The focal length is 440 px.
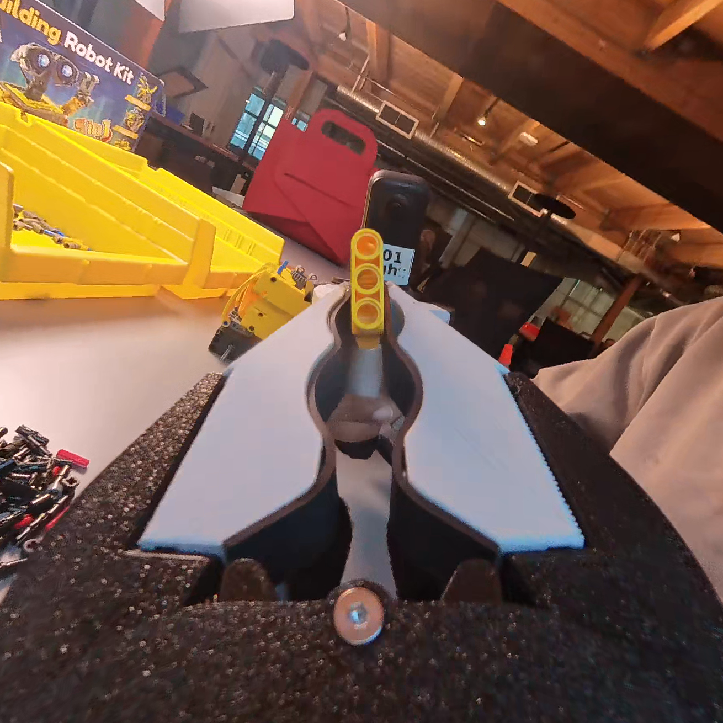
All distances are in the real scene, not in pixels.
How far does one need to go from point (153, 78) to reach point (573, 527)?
810mm

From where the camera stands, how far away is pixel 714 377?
0.947 ft

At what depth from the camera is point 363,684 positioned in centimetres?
4.9

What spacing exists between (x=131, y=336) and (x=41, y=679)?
0.387 m

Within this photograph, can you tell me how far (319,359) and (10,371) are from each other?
277 mm

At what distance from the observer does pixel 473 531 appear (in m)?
0.067

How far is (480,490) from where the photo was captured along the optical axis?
0.238ft

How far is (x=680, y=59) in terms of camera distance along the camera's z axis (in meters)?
3.349

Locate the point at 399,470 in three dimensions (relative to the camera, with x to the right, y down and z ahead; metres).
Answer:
(0.007, 0.018, 0.077)

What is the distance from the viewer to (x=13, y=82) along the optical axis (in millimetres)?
511

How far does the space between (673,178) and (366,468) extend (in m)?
4.669

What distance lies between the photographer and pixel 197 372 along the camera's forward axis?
1.315 feet

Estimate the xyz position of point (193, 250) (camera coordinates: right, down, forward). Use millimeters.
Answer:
(-187, -125, 494)

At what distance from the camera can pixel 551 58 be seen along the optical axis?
11.569 ft

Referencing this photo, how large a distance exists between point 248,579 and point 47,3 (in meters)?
0.744

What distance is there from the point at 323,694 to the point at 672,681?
0.039 meters

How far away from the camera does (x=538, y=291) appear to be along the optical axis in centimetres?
123.9

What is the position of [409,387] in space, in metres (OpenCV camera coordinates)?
(0.011, 0.006, 0.099)
